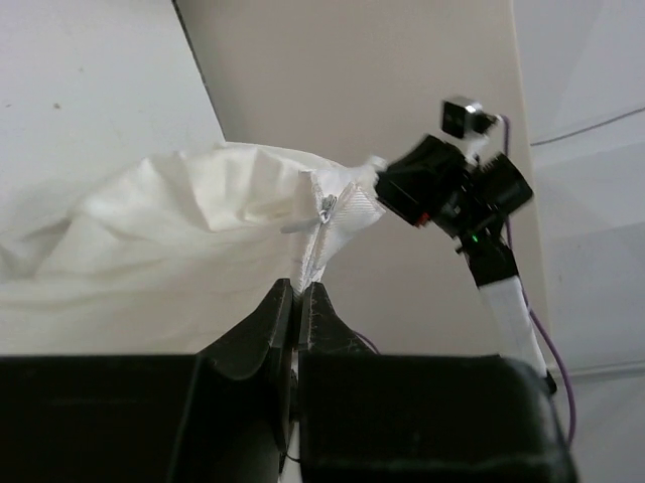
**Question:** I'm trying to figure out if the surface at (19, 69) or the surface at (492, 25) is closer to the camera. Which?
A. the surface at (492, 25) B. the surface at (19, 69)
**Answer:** B. the surface at (19, 69)

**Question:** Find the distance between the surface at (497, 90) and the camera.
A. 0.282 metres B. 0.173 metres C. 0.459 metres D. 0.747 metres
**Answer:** D. 0.747 metres

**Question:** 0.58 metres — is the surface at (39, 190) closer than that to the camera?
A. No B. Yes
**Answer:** B. Yes

